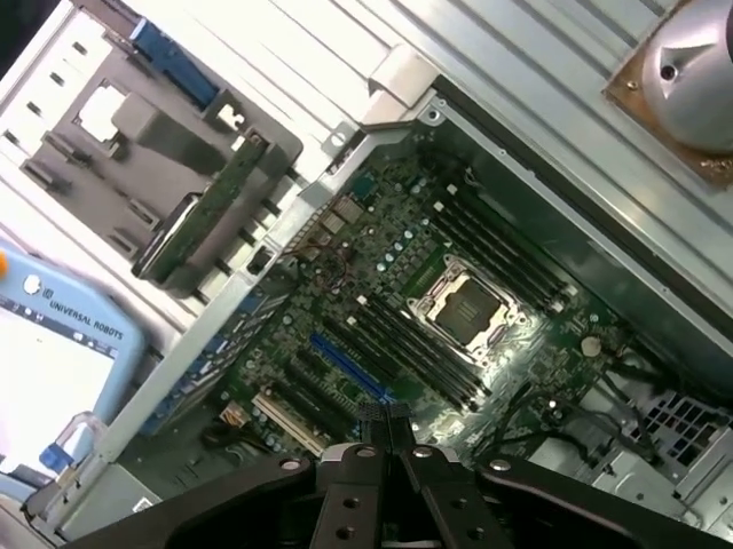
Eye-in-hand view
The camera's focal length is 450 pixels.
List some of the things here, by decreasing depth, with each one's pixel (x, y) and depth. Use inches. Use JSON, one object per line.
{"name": "green circuit board", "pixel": [383, 244], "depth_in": 17.5}
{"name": "brown mounting plate", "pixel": [624, 89], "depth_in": 17.5}
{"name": "green circuit board", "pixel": [225, 189], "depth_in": 16.1}

